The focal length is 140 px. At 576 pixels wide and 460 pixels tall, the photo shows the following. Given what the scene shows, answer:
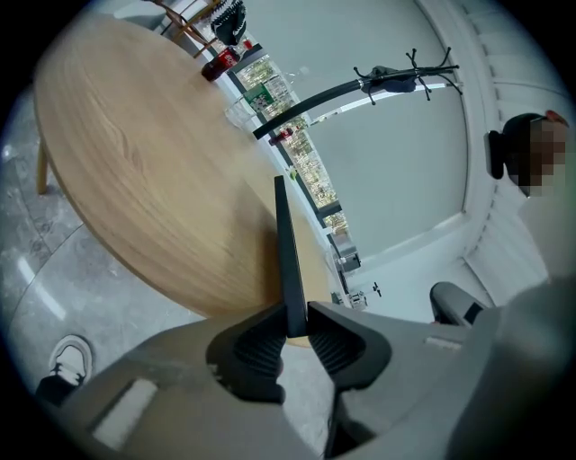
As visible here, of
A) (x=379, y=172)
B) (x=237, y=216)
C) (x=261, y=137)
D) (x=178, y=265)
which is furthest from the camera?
(x=379, y=172)

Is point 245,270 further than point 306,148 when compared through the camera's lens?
No

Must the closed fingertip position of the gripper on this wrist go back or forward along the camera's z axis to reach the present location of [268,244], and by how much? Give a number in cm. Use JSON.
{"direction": "forward", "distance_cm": 11.0}

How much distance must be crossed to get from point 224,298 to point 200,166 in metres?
0.154

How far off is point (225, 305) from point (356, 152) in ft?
4.306

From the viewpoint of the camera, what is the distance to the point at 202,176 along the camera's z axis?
137 millimetres

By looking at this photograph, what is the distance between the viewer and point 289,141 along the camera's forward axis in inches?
42.69

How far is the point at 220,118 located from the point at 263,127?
40.7 cm

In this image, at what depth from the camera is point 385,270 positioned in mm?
1608

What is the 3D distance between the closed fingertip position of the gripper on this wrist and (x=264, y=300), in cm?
7.0

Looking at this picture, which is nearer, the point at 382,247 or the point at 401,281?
the point at 382,247

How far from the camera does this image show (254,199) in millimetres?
236

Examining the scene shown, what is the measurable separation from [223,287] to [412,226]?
207.2cm

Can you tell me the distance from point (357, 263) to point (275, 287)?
64.92 inches

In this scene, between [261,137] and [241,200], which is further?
[261,137]

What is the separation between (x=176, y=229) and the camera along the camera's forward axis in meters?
0.093

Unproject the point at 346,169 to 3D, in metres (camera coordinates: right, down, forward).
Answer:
(0.480, -0.558, 1.085)

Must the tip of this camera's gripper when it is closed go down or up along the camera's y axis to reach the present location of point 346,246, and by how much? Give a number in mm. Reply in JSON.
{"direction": "down", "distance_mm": 149}

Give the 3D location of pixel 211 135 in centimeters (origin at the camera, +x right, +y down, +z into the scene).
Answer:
(-13.3, -16.4, 17.9)

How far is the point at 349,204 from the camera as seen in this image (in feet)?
4.202

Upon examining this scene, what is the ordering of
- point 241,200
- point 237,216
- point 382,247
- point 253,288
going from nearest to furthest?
point 253,288 → point 237,216 → point 241,200 → point 382,247

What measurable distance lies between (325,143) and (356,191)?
538 mm

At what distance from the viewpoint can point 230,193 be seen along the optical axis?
0.588 ft

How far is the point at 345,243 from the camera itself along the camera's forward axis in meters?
1.793

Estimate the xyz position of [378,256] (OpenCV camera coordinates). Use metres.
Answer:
(1.178, 0.329, 1.642)

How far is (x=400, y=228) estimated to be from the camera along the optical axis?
1.425m

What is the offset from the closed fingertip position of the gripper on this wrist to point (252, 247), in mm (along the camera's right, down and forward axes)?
(-61, -33, 69)
